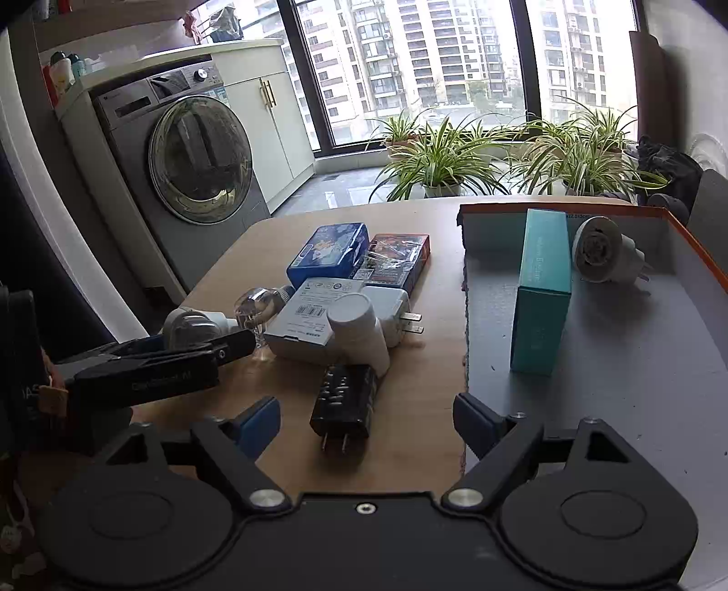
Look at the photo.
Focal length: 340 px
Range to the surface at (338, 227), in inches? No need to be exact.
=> 14in.
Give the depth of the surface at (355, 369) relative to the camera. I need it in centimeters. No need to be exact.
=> 22cm.
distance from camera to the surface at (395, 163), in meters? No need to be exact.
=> 1.22m.
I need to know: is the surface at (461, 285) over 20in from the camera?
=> No.
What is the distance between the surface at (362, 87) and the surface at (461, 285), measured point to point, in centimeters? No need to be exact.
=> 176cm.
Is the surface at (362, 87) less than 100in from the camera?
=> Yes.
